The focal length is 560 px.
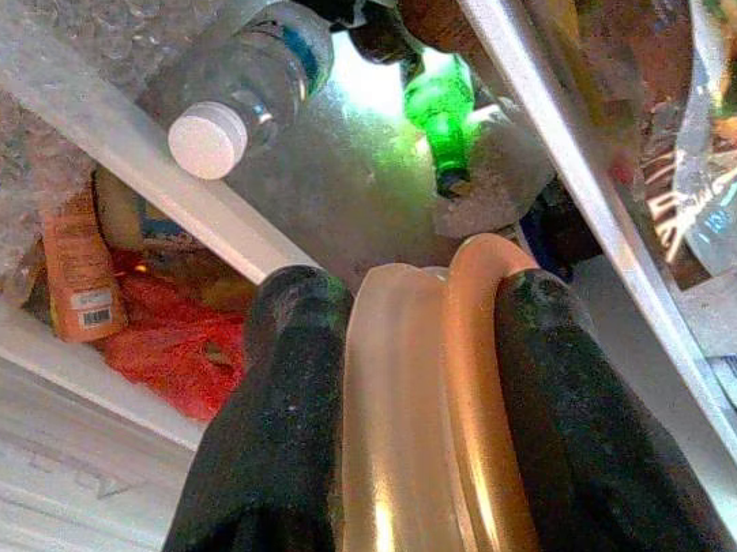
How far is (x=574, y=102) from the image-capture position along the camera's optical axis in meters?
0.16

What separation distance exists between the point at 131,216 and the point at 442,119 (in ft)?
0.90

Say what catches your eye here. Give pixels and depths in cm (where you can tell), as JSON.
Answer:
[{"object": "green bottle", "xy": [443, 113], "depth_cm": 49.5}, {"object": "clear water bottle", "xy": [243, 87]}]

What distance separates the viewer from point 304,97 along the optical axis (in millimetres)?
296

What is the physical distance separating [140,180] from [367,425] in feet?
0.58

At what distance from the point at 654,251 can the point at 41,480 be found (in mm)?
636

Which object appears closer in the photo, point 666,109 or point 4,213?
point 666,109

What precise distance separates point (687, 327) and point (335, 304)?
0.23 m

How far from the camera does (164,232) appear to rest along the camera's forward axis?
1.361 ft

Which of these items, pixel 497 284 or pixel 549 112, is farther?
pixel 549 112

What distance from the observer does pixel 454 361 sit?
0.252 feet

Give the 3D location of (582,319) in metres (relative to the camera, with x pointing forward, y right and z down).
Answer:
(0.080, 0.031, 0.006)

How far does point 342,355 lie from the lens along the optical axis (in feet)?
0.26

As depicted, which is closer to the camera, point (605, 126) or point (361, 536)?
point (361, 536)

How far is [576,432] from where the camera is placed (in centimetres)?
6.0

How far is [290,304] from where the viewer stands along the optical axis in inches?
3.45

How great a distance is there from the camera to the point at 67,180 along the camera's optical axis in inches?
8.54

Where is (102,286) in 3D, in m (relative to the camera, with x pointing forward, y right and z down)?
(0.391, -0.188, 0.008)
